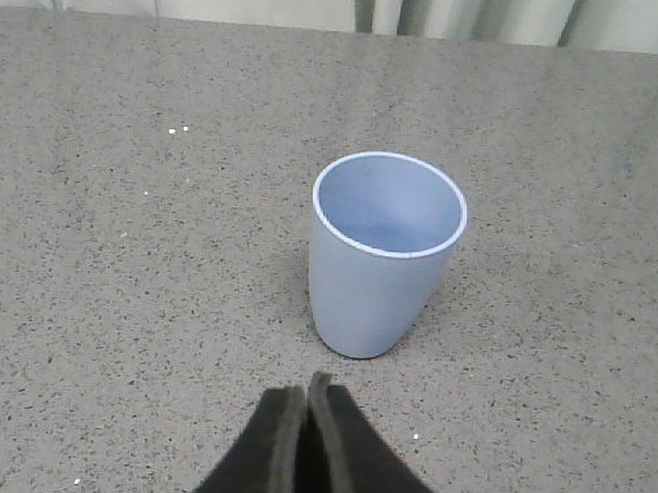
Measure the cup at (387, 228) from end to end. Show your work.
Real size ≈ 11.6 cm
Edges: (379, 355), (393, 153)
Apparent size = sqrt((393 - 379)^2 + (355 - 153)^2) = 202 px
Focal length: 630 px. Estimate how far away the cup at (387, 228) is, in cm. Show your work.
Distance = focal length * real size / apparent size = 630 * 11.6 / 202 = 36.2 cm
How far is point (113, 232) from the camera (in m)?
0.427
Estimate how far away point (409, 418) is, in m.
0.356
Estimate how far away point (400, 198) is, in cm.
35.7
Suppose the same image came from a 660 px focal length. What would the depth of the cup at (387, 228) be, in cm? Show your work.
Distance = focal length * real size / apparent size = 660 * 11.6 / 202 = 37.9 cm
